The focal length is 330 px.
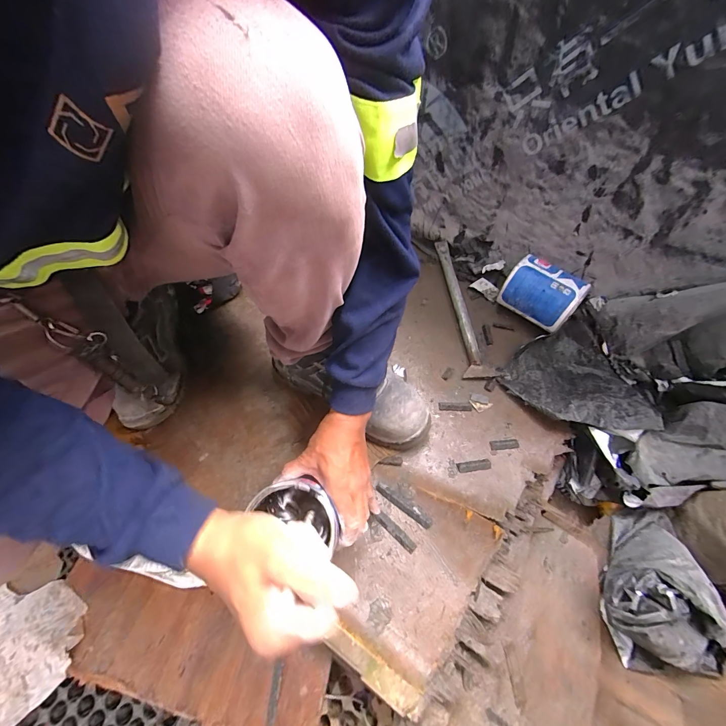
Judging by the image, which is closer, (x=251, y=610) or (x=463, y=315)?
(x=251, y=610)

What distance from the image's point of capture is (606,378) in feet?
1.756

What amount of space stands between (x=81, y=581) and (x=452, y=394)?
0.621m

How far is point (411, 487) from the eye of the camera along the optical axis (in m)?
0.483

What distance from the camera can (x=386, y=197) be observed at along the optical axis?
0.900 ft

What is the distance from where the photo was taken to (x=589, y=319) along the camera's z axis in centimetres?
60.1

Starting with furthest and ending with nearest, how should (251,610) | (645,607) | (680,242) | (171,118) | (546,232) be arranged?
(546,232)
(680,242)
(645,607)
(251,610)
(171,118)

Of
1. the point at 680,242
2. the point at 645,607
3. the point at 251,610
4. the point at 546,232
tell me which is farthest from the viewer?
the point at 546,232

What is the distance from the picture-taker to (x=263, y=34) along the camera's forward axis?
0.477 ft

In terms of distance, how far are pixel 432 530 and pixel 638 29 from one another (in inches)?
26.27

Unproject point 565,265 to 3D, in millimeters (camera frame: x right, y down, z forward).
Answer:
(392, -189, 632)

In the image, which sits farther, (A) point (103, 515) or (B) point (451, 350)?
(B) point (451, 350)

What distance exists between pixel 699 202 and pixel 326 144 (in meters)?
0.573

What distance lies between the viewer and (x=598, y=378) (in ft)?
1.749

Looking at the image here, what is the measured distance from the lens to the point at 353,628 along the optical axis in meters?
0.387

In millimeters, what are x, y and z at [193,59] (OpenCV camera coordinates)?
(-72, -129, 139)

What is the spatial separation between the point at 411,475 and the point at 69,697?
0.503 m

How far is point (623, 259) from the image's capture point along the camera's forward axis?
0.564 m

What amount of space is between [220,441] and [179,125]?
1.598ft

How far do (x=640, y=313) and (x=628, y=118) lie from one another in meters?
0.286

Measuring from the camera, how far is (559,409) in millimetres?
518

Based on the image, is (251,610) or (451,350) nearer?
(251,610)

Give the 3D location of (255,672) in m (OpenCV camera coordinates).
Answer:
(-0.128, 0.367, 0.387)
